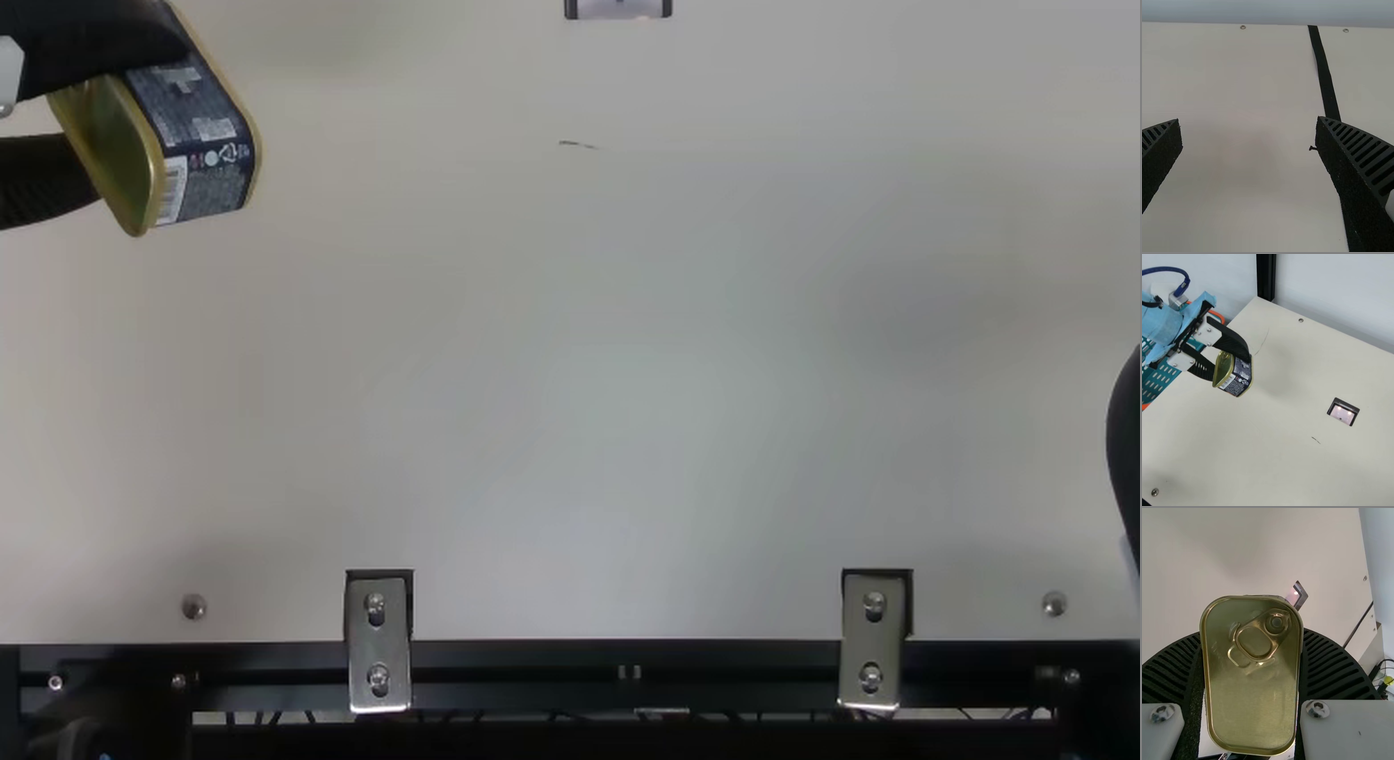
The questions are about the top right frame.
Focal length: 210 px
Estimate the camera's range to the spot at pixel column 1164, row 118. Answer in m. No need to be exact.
Relative to the camera, the spot at pixel column 1164, row 118 sits at a depth of 0.34 metres.
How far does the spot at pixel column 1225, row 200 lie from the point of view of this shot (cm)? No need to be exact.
From the viewpoint of this photo, the spot at pixel column 1225, row 200 is 27 centimetres away.
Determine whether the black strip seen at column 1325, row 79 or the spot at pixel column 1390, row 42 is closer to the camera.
Of the black strip seen at column 1325, row 79 and the spot at pixel column 1390, row 42, the one in front from the camera's view is the black strip seen at column 1325, row 79.
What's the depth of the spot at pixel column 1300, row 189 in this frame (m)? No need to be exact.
The distance from the camera to the spot at pixel column 1300, row 189 is 0.28 metres.
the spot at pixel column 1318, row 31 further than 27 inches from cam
no
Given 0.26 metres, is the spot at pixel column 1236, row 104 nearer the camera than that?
no
